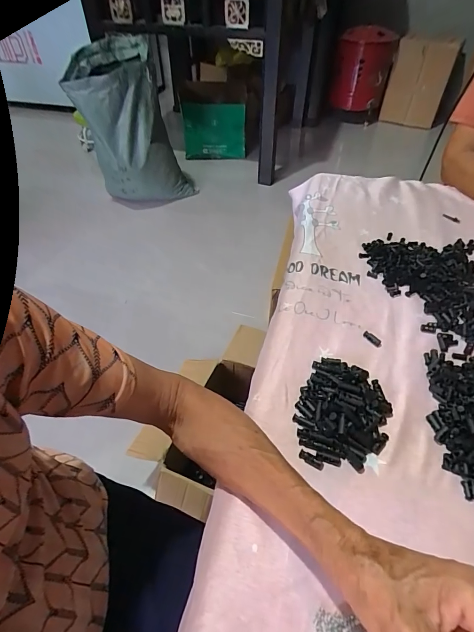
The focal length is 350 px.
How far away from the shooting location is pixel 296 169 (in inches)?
76.28

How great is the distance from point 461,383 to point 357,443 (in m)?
0.148

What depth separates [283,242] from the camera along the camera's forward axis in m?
1.536

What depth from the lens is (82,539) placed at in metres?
0.380

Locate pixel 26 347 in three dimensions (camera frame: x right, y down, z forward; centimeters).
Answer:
(-15.7, 2.3, 26.0)

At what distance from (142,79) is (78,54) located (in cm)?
24.5

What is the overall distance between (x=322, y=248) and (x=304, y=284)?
0.113 meters

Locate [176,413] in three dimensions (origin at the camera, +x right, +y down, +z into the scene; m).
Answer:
(-0.065, 0.104, 0.373)

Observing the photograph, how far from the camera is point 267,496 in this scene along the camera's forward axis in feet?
0.986

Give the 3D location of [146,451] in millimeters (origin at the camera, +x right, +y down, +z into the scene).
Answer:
(-201, 300, 773)

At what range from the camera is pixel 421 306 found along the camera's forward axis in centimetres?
51.5

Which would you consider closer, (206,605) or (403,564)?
(403,564)

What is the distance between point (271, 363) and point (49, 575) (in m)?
0.316

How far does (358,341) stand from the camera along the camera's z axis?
47.1 centimetres

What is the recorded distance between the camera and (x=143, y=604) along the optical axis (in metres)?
0.417

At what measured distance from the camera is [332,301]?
1.704ft

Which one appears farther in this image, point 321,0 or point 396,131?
point 396,131

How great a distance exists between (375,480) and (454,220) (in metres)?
0.562

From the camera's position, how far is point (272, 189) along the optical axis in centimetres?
181.0

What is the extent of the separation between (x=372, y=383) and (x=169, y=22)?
1.540 meters

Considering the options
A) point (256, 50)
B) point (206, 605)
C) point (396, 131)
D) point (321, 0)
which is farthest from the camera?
point (396, 131)

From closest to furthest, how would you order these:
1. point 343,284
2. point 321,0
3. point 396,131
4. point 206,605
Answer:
point 206,605, point 343,284, point 321,0, point 396,131

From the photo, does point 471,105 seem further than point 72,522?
Yes
